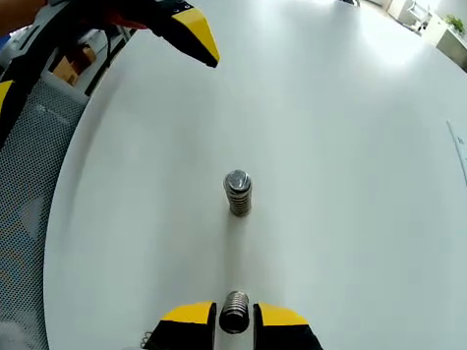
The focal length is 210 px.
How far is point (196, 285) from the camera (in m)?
0.152
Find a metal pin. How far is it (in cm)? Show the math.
Pixel: (237, 182)
Edges: (226, 193), (251, 193)
Span in the image = 251 - 226 = 25 px
Actual span ~ 1.3 cm
Distance = focal length * actual span / span in the image = 210 * 1.3 / 25 = 10.9 cm
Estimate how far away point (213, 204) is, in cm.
16.9
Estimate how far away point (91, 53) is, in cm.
106.6
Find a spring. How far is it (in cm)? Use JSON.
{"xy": [235, 313], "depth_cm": 10.1}
